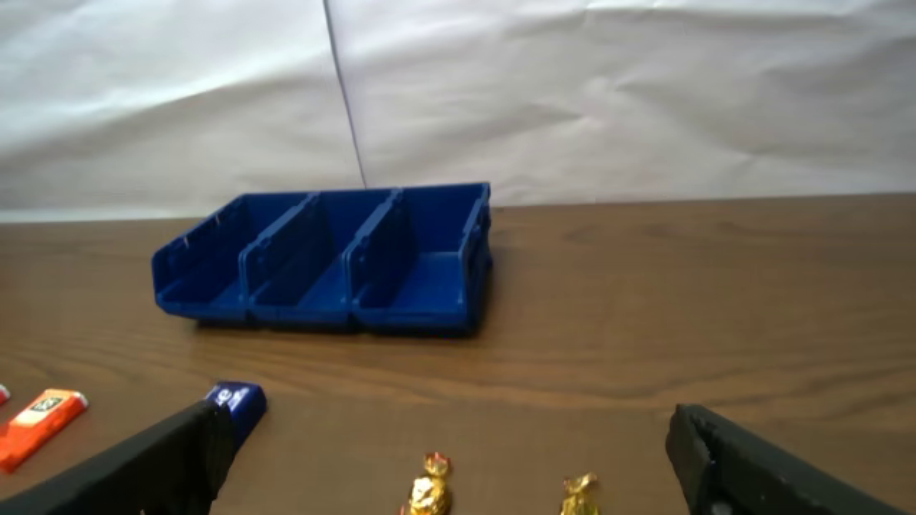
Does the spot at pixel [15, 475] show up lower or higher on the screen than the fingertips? Lower
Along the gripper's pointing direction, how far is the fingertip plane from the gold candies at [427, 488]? 9.7 cm
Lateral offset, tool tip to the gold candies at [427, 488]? 1.8 cm left
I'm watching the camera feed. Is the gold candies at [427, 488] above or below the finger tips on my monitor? Below
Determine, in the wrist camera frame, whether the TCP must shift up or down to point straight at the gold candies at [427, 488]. Down
